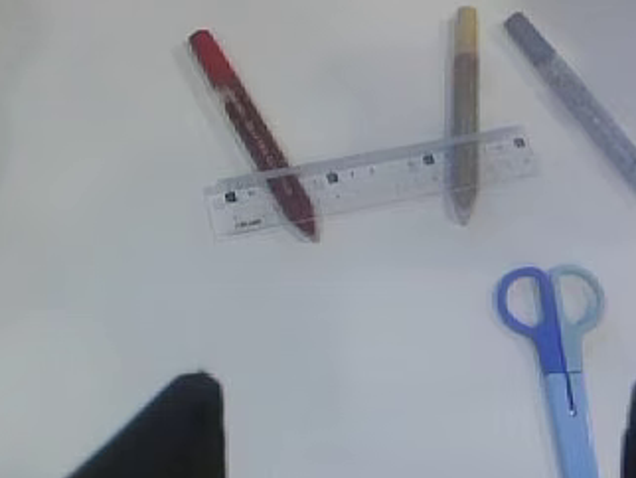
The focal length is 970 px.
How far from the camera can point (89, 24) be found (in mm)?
519

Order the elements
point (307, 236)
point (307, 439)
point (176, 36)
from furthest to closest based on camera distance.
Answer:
point (176, 36)
point (307, 236)
point (307, 439)

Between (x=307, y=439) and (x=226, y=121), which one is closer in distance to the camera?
(x=307, y=439)

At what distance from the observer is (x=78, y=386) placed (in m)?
0.440

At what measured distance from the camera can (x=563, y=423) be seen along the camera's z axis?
0.441 m

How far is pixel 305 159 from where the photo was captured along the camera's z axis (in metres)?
0.495

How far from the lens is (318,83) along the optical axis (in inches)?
20.18

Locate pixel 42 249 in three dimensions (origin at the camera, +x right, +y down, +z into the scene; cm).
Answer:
(-12.6, 0.4, 46.6)

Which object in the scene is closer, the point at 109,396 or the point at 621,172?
the point at 109,396

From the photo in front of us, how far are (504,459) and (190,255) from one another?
173mm

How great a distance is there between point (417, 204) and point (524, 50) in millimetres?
116

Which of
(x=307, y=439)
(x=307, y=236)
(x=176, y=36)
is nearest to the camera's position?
(x=307, y=439)

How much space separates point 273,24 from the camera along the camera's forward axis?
0.527 meters

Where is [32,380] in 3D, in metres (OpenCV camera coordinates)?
(-0.123, 0.061, 0.441)

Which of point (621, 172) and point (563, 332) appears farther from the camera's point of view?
point (621, 172)

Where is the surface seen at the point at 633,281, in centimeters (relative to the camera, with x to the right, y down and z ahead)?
(15.8, 2.2, 47.7)

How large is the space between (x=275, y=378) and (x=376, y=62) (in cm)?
18.2

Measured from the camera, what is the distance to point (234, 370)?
0.447m

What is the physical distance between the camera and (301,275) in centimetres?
46.7

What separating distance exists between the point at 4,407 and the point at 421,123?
24.0cm

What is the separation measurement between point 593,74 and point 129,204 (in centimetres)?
26.0

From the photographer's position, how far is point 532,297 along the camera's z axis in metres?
0.470

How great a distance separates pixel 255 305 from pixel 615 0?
10.98 inches
